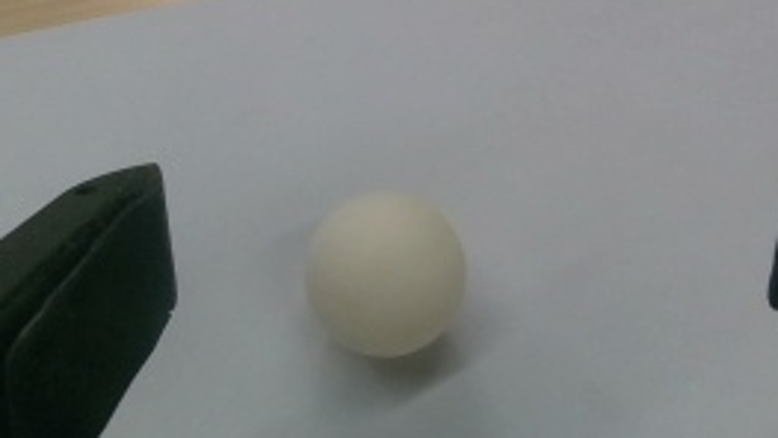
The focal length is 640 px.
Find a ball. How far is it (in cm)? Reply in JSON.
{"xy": [389, 273], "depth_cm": 14.5}
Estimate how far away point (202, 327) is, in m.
0.17
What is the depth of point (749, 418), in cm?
16.0
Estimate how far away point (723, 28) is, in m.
0.29
